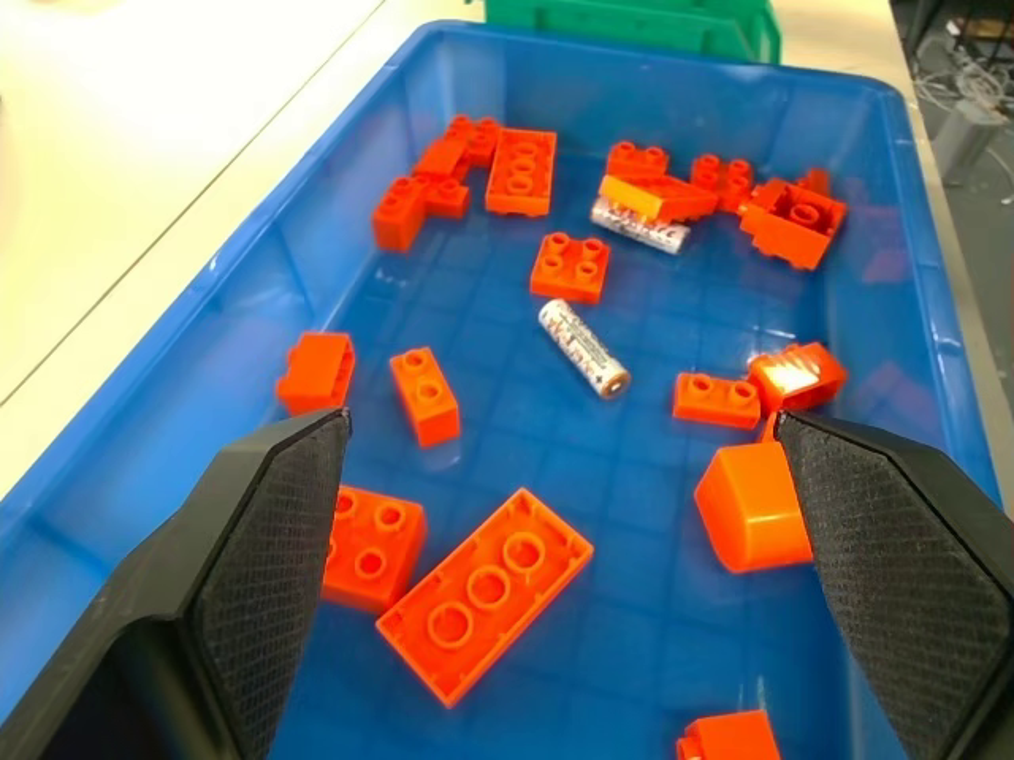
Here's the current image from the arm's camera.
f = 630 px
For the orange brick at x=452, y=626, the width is 3.0 centimetres.
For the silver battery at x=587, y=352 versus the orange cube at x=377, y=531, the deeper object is the silver battery.
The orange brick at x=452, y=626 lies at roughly 17.4 centimetres from the camera.
